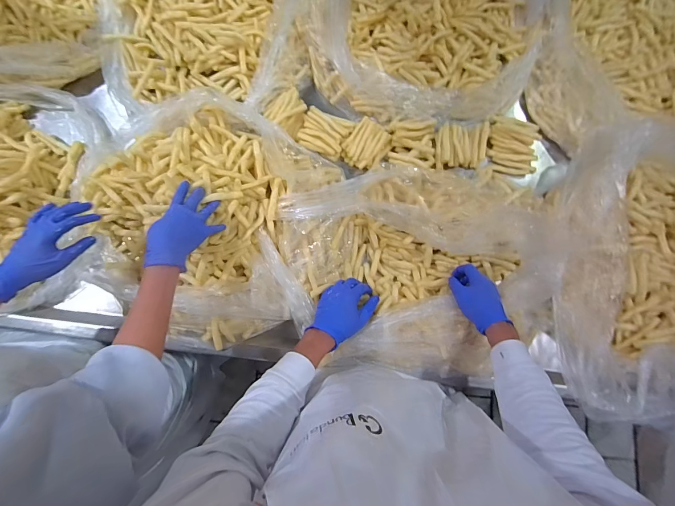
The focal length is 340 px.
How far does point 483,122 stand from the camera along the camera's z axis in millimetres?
790

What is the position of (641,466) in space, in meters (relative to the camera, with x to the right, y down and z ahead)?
(1.298, 0.911, 1.432)

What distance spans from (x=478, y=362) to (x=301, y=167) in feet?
1.78

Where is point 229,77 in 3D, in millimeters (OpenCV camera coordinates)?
(-258, -419, 801)

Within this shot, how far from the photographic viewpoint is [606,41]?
2.761ft

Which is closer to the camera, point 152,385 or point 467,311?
point 152,385

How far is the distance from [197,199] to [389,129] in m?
0.45

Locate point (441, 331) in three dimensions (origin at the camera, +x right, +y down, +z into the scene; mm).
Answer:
(196, 149, 632)

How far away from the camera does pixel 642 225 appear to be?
2.264 ft

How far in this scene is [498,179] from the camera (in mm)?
761

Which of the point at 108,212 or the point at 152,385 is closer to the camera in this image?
the point at 152,385

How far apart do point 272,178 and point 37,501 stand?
0.59 metres

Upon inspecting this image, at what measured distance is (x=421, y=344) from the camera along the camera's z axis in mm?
629

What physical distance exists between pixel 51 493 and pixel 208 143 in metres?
0.63

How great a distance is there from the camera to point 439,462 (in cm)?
33.8

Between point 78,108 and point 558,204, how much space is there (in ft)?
3.50

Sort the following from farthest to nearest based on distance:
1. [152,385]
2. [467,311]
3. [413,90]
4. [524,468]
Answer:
1. [413,90]
2. [467,311]
3. [152,385]
4. [524,468]

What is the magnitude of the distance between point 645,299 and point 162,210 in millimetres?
953

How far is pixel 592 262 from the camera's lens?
648 millimetres

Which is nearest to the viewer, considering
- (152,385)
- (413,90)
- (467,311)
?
(152,385)

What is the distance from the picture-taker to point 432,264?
71.5cm

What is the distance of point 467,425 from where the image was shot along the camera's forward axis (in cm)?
44.1

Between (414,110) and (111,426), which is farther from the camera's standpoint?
(414,110)
